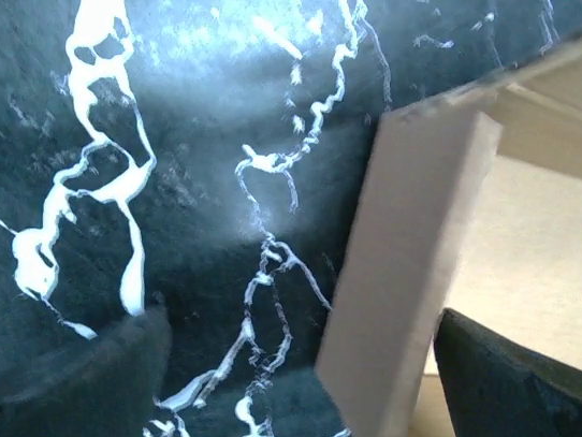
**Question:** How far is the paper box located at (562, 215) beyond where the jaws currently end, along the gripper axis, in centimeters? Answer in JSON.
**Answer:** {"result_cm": 5.0}

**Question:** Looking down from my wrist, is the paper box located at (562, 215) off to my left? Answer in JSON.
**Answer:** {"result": false}

